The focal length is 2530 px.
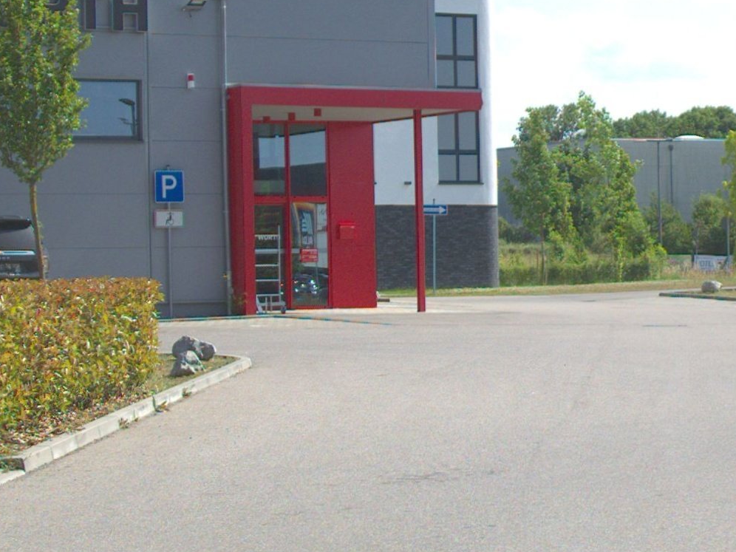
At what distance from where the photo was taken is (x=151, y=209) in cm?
4790

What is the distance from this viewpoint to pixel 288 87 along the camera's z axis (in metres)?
48.4

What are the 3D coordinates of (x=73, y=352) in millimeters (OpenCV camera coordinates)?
(-2140, 555, 18492)

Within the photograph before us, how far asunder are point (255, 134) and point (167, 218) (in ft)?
7.79

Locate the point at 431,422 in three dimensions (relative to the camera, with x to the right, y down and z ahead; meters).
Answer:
(0.52, 1.17, 20.44)

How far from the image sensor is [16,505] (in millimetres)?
14208

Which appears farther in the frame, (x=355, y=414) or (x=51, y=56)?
(x=51, y=56)

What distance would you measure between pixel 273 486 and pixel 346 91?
112 feet

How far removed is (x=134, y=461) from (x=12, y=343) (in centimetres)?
127

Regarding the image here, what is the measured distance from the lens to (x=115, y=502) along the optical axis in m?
14.3

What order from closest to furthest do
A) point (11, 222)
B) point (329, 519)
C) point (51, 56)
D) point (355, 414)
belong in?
point (329, 519)
point (355, 414)
point (51, 56)
point (11, 222)

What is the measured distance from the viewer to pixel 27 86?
101ft

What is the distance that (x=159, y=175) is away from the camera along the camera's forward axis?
4790 cm

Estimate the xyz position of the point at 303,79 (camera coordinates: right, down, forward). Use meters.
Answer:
(-1.25, -3.80, 49.29)

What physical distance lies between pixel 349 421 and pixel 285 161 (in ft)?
122

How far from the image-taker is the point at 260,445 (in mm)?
18363

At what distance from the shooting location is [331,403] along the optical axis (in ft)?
75.2

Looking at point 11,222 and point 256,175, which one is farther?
point 256,175

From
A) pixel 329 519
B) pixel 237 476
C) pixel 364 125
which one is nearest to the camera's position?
pixel 329 519

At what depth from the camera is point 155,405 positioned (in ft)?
70.7

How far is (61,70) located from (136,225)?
16.9m

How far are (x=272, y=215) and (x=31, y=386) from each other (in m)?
31.3

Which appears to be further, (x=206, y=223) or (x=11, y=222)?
(x=206, y=223)
